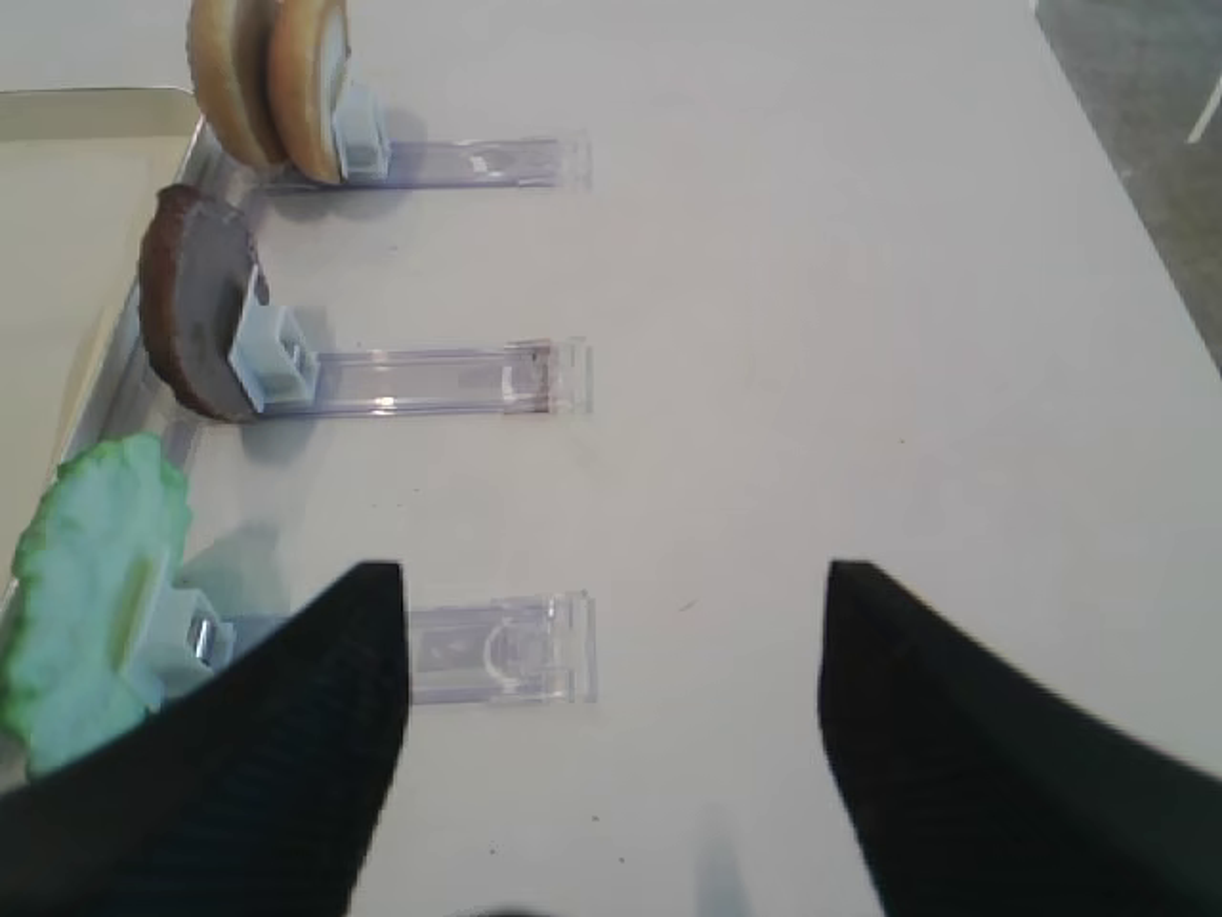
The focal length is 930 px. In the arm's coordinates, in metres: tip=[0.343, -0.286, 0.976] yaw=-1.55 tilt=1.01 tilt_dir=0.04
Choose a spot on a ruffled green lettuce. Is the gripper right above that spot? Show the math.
Ruffled green lettuce: at (86, 595)
Going straight down, the gripper lands at: (633, 905)
Offset right in the picture ≈ -0.152 m
Offset up in the picture ≈ 0.067 m
Picture right, in the arm's axes = (cos(yaw), sin(yaw)) = (cos(-1.55), sin(-1.55)) = (0.021, -1.000)
Picture up, in the arm's axes = (-sin(yaw), cos(yaw)) = (1.000, 0.021)
Move = offset right × picture right + offset up × picture up = -0.152 × (0.021, -1.000) + 0.067 × (1.000, 0.021) = (0.064, 0.153) m
Goal = tip + move = (0.343, -0.286) + (0.064, 0.153) = (0.407, -0.133) m
Distance to move = √(0.064² + 0.153²) = 0.166 m
Lined up (within 0.02 m)? 0.166 ≥ 0.02, so no
